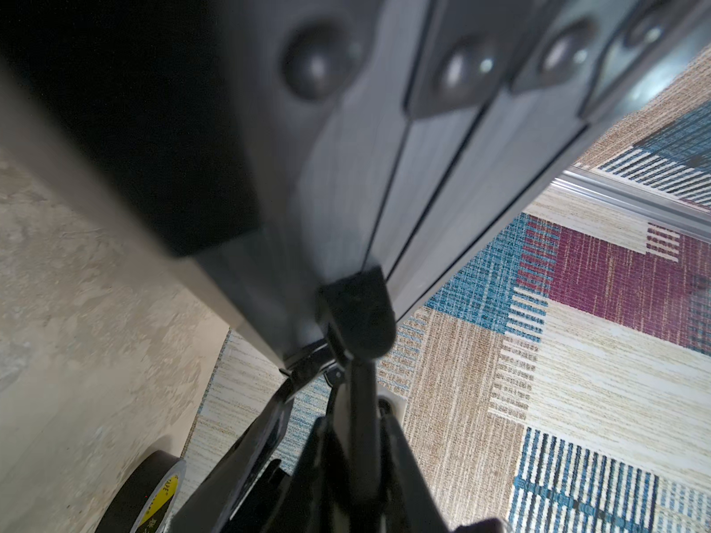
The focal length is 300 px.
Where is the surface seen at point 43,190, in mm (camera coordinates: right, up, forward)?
(-158, 36, 151)

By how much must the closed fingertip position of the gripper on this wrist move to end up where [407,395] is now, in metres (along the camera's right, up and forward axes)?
(0.084, -0.150, 0.396)

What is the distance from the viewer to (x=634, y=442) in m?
0.480

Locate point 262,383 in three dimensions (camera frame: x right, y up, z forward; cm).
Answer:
(-15.1, -17.9, 49.1)

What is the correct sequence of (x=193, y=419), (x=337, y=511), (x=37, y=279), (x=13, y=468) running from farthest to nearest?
1. (x=193, y=419)
2. (x=13, y=468)
3. (x=37, y=279)
4. (x=337, y=511)

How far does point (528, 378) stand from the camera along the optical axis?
492mm

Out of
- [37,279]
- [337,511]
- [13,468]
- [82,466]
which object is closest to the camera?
[337,511]

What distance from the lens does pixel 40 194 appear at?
0.492 feet

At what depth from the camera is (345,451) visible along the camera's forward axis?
0.075 m

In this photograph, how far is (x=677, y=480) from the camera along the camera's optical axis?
0.474 metres

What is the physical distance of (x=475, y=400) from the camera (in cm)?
48.9

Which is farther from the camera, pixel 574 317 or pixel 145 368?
pixel 574 317

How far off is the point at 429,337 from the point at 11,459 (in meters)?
0.463

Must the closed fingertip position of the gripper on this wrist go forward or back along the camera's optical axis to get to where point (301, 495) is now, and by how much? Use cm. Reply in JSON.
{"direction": "back", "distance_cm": 3.2}

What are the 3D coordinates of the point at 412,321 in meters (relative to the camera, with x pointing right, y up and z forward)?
(0.097, -0.087, 0.511)

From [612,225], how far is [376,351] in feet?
2.160

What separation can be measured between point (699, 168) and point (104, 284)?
0.744m

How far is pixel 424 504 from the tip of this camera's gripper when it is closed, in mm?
37

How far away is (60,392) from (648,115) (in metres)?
0.680

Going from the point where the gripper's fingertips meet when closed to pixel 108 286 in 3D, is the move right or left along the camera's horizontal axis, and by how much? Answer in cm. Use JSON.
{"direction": "left", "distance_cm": 17.4}

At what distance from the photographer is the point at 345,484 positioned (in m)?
0.071

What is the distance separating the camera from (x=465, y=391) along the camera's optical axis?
19.37 inches

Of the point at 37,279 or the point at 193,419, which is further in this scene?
the point at 193,419

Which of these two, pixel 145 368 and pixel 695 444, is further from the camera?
pixel 695 444

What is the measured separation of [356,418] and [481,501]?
0.530 m

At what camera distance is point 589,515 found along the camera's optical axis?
466mm

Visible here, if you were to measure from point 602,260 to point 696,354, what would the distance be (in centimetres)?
20.3
